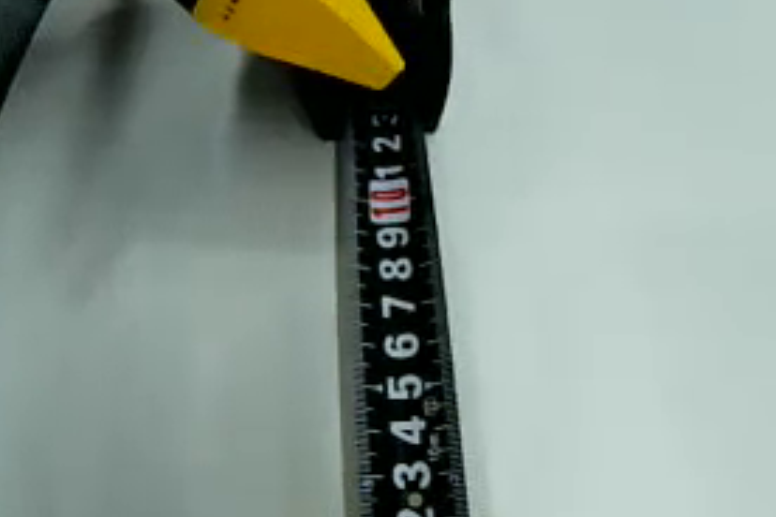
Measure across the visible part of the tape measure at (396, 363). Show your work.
Real size: about 2.1 cm
Edge pixels: (352, 368), (450, 359)
Size in the image = sqrt((450 - 352)^2 + (368 - 359)^2) = 98 px
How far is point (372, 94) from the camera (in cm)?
16.4
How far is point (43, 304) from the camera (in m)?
0.159
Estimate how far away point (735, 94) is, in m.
0.180
